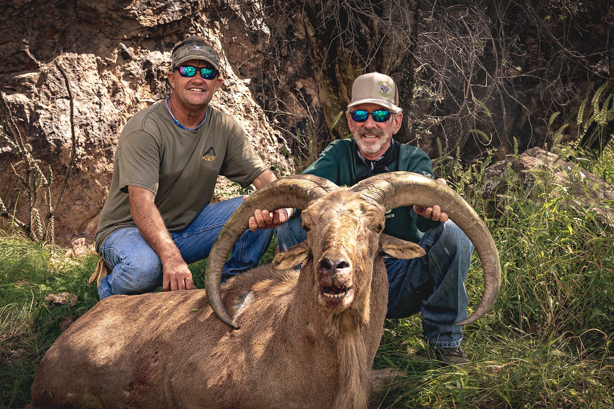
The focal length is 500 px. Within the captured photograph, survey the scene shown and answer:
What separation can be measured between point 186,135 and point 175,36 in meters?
3.03

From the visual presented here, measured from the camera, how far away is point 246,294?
157 inches

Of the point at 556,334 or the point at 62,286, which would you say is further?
the point at 62,286

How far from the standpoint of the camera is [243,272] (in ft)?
14.7

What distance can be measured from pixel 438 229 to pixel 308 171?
1310mm

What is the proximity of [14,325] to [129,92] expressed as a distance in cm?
358

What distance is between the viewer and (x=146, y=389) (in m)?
3.79

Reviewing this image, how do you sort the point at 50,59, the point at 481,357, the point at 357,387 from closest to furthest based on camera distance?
1. the point at 357,387
2. the point at 481,357
3. the point at 50,59

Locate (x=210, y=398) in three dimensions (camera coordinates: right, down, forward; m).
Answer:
(-0.66, 1.34, 3.47)

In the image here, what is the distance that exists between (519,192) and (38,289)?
5433mm

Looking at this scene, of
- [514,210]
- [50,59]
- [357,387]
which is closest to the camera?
[357,387]

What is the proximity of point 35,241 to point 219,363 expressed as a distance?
4.33 meters

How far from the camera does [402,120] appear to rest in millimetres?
5426

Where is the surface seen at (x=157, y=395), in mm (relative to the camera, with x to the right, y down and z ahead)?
(-1110, 1416, 3742)

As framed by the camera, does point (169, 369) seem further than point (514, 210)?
No

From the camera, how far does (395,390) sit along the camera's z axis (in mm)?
3818

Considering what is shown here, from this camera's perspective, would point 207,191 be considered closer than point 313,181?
No

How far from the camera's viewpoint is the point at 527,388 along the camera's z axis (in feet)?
11.3

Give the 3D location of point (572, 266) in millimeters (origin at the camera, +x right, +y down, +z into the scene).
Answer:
(2416, 566, 4586)

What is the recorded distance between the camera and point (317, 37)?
18.4ft

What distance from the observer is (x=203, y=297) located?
162 inches

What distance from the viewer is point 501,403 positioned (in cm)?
340

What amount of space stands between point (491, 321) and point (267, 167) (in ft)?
9.14
